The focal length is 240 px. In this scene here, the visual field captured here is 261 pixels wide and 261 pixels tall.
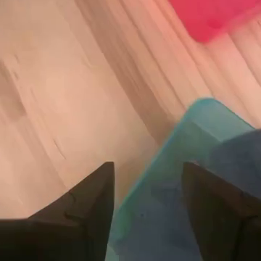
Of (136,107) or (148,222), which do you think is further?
(136,107)

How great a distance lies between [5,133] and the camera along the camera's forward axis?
268 mm

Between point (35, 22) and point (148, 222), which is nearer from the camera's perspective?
point (148, 222)

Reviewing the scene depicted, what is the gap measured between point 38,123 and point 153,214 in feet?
0.54

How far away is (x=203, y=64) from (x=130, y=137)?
0.407ft

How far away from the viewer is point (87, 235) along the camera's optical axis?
0.198 ft

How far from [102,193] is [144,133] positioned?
198 mm

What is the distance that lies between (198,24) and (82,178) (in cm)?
22.9

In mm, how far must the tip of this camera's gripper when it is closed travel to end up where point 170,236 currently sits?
118

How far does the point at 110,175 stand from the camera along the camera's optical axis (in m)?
0.09

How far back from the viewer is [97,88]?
0.904 ft

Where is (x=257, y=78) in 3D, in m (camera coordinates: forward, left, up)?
(0.281, -0.152, 0.062)

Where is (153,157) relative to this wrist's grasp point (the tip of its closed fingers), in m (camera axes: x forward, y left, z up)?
(0.158, -0.016, -0.012)

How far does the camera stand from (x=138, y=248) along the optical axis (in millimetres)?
198

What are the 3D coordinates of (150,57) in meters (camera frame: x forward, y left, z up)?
(0.281, -0.024, 0.087)

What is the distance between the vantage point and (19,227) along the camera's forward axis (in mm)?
35

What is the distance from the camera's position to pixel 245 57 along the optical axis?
28.3 cm

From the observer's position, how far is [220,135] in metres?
0.21

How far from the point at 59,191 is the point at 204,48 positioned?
23.9cm

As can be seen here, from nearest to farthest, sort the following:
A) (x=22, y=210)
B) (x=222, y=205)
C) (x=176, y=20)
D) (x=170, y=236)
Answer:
(x=222, y=205) → (x=170, y=236) → (x=22, y=210) → (x=176, y=20)

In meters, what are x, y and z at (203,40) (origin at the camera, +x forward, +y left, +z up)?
(0.284, -0.088, 0.109)

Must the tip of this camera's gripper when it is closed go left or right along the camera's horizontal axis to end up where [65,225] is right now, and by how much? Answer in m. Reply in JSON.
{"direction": "left", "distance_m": 0.023}

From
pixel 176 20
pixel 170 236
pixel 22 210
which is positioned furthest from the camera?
pixel 176 20

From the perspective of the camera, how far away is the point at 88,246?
6.2cm

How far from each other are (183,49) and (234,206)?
250 millimetres

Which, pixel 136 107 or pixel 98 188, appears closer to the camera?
pixel 98 188

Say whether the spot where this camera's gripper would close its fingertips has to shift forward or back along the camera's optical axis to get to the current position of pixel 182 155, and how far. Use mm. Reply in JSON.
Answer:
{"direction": "forward", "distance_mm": 98}
